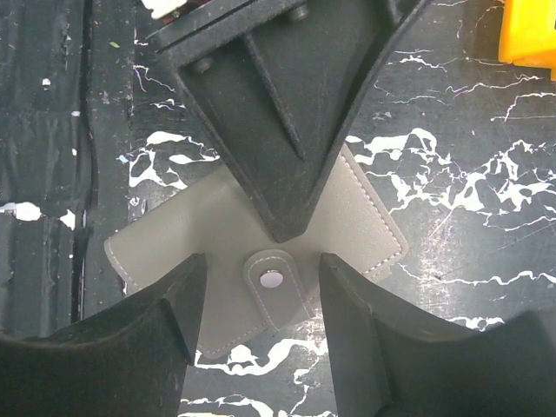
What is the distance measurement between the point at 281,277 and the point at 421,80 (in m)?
0.199

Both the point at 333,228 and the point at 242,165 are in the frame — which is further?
the point at 333,228

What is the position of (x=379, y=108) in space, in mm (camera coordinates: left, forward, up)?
(-72, 270, 71)

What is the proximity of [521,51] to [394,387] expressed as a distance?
10.07 inches

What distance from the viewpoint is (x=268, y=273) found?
0.149 m

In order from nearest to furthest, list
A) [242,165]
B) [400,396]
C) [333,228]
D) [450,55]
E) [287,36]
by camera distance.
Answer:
[400,396] < [287,36] < [242,165] < [333,228] < [450,55]

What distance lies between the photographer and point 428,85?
0.273 metres

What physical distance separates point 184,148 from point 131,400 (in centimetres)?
21.1

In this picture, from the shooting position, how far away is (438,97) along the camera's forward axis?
10.76 inches

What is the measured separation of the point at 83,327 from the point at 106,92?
22.8 cm

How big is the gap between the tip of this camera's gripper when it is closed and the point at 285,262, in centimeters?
0.9

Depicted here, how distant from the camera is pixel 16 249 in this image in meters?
0.252

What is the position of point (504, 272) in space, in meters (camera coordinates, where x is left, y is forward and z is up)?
(-0.162, 0.272, -0.046)

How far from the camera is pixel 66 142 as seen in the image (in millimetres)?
257

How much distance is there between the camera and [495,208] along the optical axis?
0.897 feet

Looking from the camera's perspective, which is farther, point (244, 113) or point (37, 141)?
point (37, 141)

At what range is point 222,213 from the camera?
0.150 metres

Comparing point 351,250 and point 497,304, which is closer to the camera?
point 351,250

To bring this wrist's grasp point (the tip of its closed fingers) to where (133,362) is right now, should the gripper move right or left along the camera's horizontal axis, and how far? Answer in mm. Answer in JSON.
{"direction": "left", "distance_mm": 20}

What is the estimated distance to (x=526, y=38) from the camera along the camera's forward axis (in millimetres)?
238

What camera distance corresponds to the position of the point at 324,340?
0.262m

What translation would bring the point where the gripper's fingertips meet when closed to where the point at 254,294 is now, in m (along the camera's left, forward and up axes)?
(0.004, 0.006, -0.015)

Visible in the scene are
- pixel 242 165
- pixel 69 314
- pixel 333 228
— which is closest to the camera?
pixel 242 165

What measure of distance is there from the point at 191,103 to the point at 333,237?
0.248 feet

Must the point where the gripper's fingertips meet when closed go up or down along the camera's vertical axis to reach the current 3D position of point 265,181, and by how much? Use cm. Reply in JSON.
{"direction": "up", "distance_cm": 3.0}

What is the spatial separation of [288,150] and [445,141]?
7.43 inches

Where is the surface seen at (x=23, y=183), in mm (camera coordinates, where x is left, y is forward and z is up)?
(176, 253, 17)
